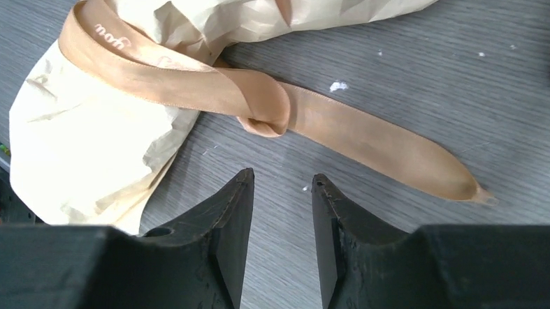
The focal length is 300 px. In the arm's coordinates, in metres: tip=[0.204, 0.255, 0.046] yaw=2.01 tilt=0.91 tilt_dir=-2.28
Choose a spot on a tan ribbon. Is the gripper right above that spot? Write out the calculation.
Tan ribbon: pixel (274, 106)
Where the gripper would land: (309, 170)
Offset right in the image ≈ -0.013 m
Offset up in the image ≈ 0.037 m
Image right, in the arm's axes = (cos(yaw), sin(yaw)) = (cos(2.01), sin(2.01)) = (-0.425, 0.905)
Image up, in the arm's axes = (-sin(yaw), cos(yaw)) = (-0.905, -0.425)
Move = offset right × image right + offset up × image up = -0.013 × (-0.425, 0.905) + 0.037 × (-0.905, -0.425) = (-0.028, -0.027) m
New position = tip + move = (0.204, 0.255) + (-0.028, -0.027) = (0.176, 0.228) m
Length of the move = √((-0.028)² + (-0.027)²) = 0.039 m
Lined up (within 0.02 m)? 0.039 ≥ 0.02, so no
